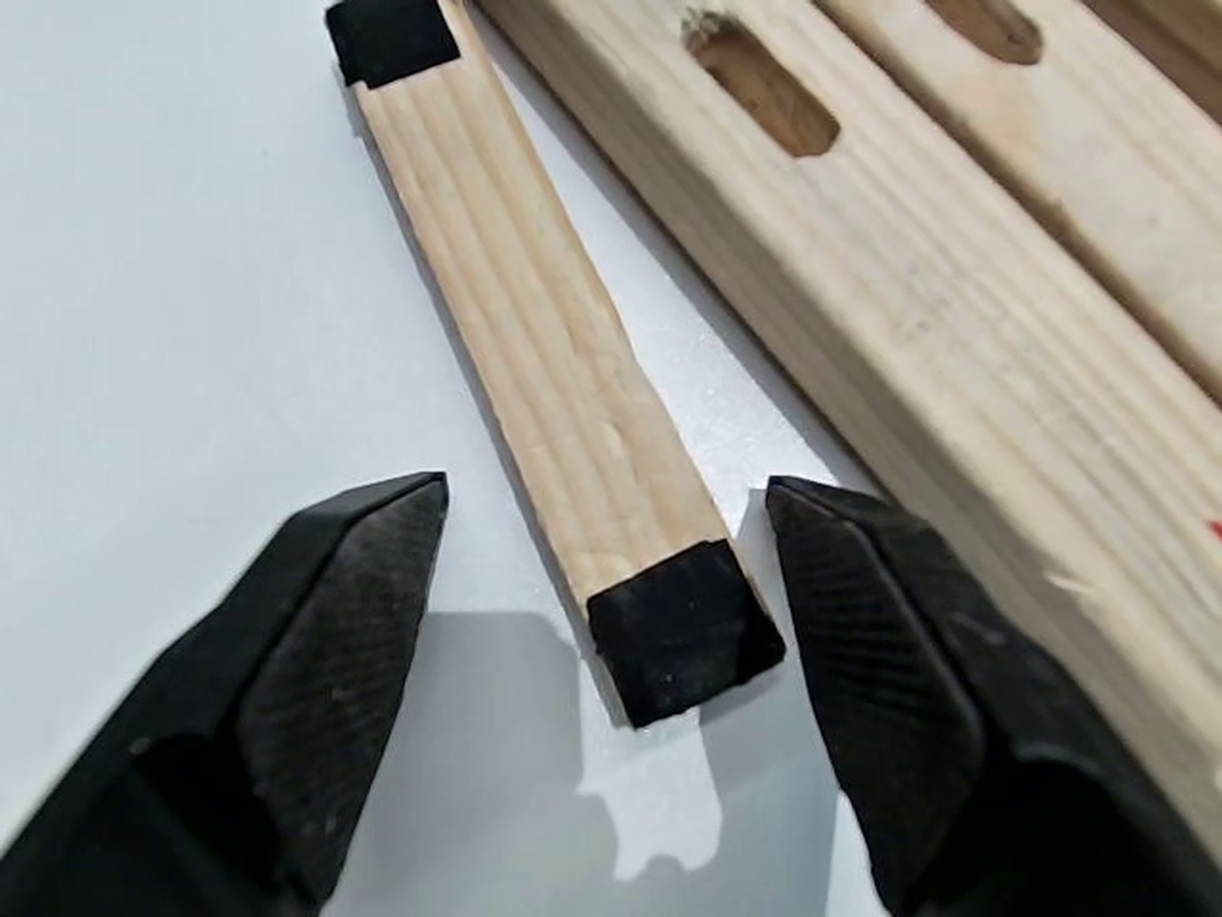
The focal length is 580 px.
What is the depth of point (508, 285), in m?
0.103
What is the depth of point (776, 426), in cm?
11.0
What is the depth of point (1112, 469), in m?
0.087
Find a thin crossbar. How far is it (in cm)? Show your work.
Pixel: (543, 352)
Edge pixels: (475, 374), (615, 308)
Apparent size = √((615 - 475)² + (374 - 308)²) = 155 px
Physical size ≈ 2.7 cm
Distance from the camera = focal length · physical size / apparent size = 580 · 2.7 / 155 = 10.1 cm
